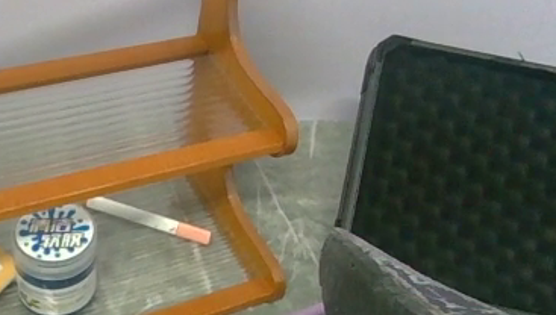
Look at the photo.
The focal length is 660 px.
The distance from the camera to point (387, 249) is 57.2 cm.
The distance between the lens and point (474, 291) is 57.3 cm.
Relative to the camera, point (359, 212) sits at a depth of 56.9 cm.
